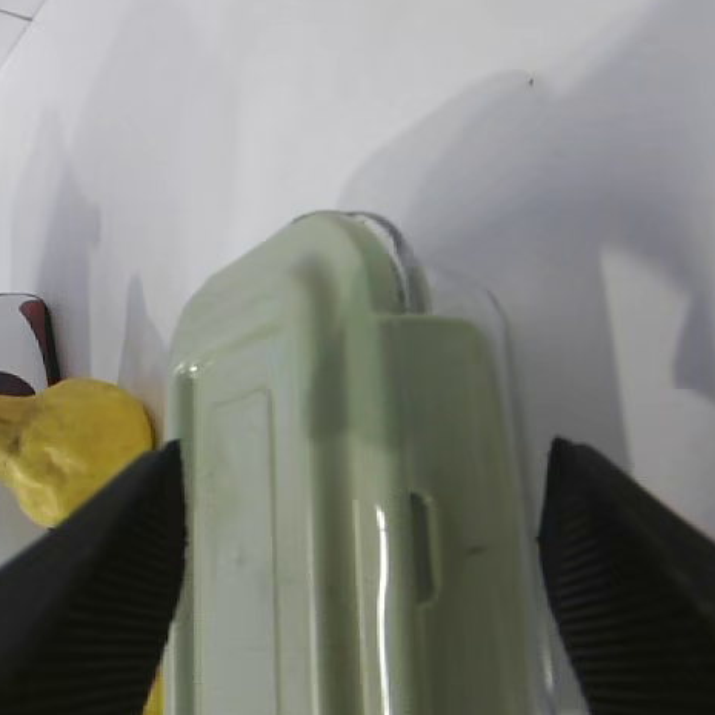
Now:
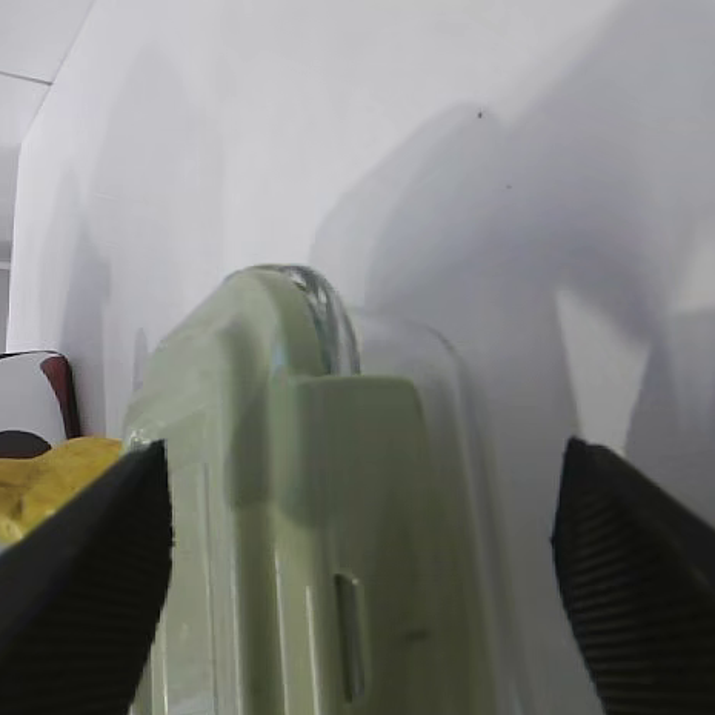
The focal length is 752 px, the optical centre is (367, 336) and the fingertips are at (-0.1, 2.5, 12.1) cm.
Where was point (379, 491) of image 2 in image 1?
[448, 421]
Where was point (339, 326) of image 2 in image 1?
[411, 269]
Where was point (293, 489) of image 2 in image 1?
[373, 417]
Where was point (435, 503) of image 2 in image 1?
[494, 435]
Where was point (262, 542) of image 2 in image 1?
[339, 471]
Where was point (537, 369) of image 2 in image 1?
[579, 324]
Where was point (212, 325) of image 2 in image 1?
[281, 263]
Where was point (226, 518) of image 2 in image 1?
[302, 449]
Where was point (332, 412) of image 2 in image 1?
[410, 348]
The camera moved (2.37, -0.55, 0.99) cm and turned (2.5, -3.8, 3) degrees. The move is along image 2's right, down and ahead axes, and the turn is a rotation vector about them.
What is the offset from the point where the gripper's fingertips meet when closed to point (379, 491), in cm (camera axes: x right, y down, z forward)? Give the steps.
Match in image 1: (448, 421)
Lens distortion: small
Without the rotation = (448, 421) rotated by (-2.5, 3.8, -3) degrees = (505, 450)
Disparity in x = 505 - 379 = 126 px
Pixels from centre = 505 - 367 = 138 px
Depth = (focal length * move right - pixels from centre * move ahead) / disparity = (752 * 2.37 - 138 * 0.99) / 126 = (1782.24 - 136.62) / 126 = 1645.62 / 126 = 13.1 cm
Right of the camera = (x - centre x) * depth / focal length = (379 - 367) * 13.1 / 752 = 0.2 cm
Down from the camera = (y - centre y) * depth / focal length = (491 - 336) * 13.1 / 752 = 2.7 cm
Offset = (right, down, depth) - fingertips = (0.2, 2.7, 13.1) - (-0.1, 2.5, 12.1) = (0.3, 0.2, 1.0) cm
Would closing now pinch that exact spot? maybe
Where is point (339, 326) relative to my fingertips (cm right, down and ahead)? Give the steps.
Match in image 1: (411, 269)
Lens distortion: small
Without the rotation = (411, 269) rotated by (-2.5, 3.8, -3) degrees = (458, 298)
Disparity in x = 458 - 339 = 119 px
Pixels from centre = 458 - 367 = 91 px
Depth = (focal length * move right - pixels from centre * move ahead) / disparity = (752 * 2.37 - 91 * 0.99) / 119 = (1782.24 - 90.09) / 119 = 1692.15 / 119 = 14.2 cm
Right of the camera = (x - centre x) * depth / focal length = (339 - 367) * 14.2 / 752 = -0.5 cm
Down from the camera = (y - centre y) * depth / focal length = (326 - 336) * 14.2 / 752 = -0.2 cm
Offset = (right, down, depth) - fingertips = (-0.5, -0.2, 14.2) - (-0.1, 2.5, 12.1) = (-0.4, -2.7, 2.1) cm
Would closing now pinch that exact spot? no
